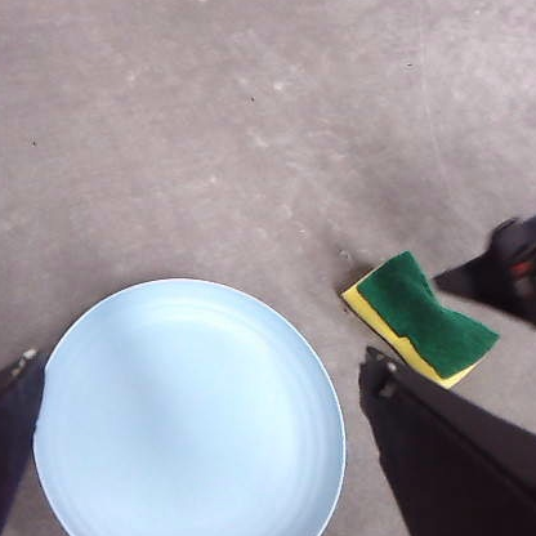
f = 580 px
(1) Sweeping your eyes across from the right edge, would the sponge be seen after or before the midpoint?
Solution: before
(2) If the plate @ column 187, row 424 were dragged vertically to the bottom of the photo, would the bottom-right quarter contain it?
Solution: no
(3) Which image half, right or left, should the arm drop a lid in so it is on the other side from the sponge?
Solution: left
